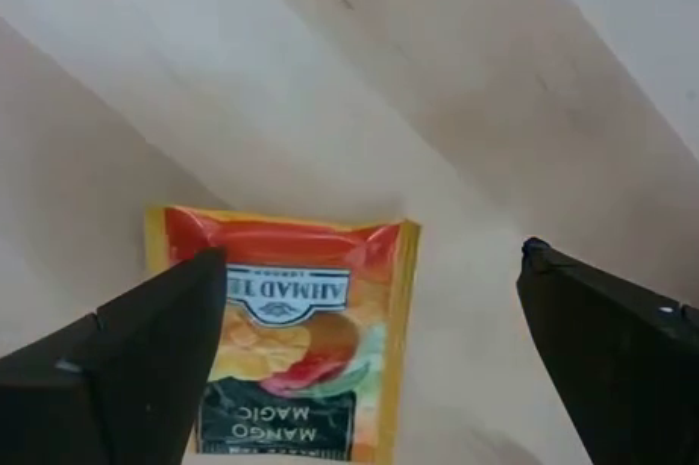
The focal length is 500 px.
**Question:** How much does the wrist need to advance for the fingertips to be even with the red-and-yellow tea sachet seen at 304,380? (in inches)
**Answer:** 0.3 in.

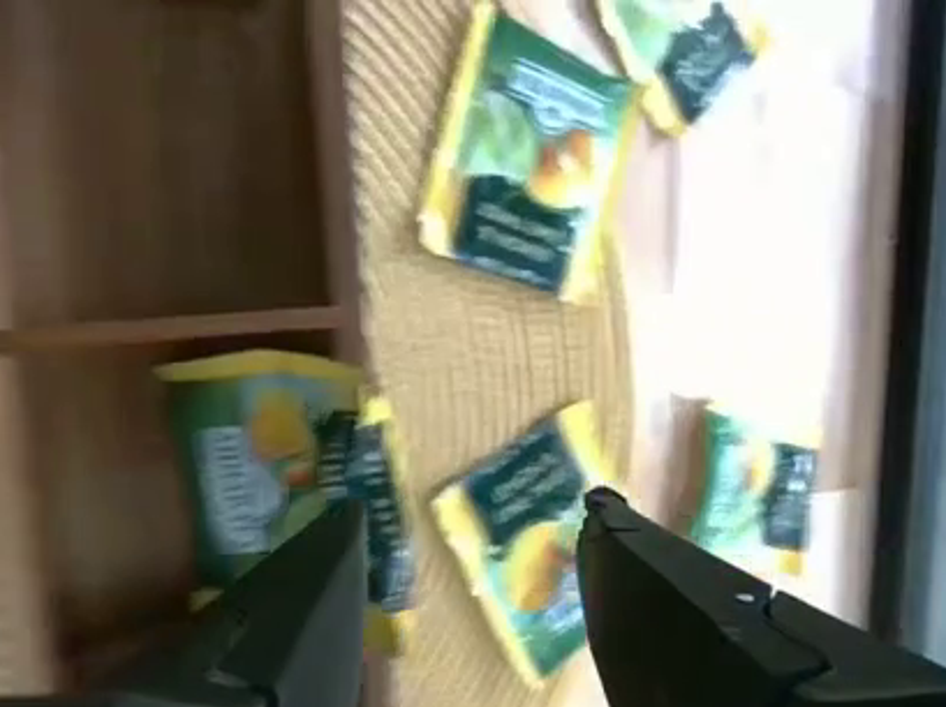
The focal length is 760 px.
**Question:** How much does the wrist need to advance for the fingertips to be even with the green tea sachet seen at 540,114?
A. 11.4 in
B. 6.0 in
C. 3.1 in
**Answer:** B. 6.0 in

